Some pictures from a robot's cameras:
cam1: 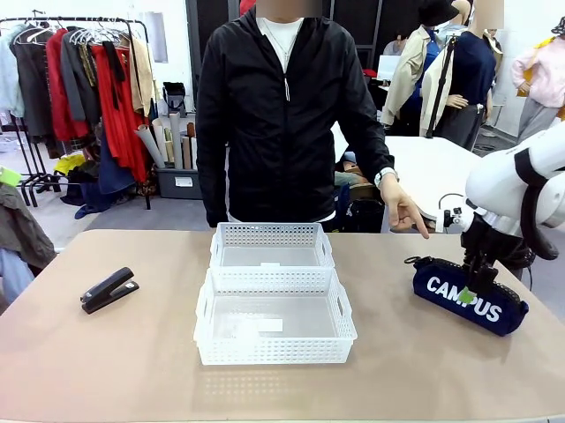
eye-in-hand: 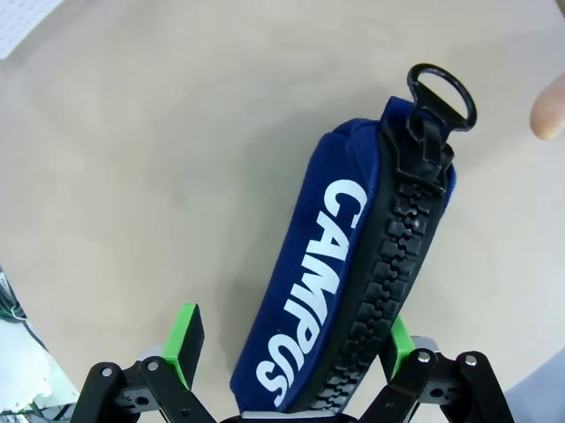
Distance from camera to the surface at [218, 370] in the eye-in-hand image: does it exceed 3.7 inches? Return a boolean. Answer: True
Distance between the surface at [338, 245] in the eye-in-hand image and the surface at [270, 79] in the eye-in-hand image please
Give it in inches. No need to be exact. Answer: About 4 inches, straight-line.
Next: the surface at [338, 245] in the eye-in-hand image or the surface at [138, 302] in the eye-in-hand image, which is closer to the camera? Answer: It's the surface at [338, 245] in the eye-in-hand image.
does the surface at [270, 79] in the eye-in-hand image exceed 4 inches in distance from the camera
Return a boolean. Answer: True
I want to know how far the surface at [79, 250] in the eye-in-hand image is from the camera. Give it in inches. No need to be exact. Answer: About 8 inches.
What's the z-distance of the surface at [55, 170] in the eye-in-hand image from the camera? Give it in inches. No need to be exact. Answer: Maybe 8 inches.
